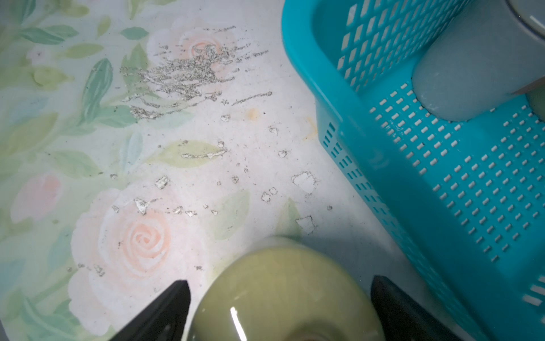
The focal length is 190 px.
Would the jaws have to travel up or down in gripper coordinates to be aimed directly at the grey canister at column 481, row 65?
up
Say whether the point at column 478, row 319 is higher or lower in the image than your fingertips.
lower
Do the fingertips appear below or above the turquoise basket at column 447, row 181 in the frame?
below
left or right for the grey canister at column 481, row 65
right
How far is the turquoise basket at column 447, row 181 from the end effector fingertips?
roughly 18.3cm
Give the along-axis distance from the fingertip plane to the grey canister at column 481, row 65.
roughly 9.4cm
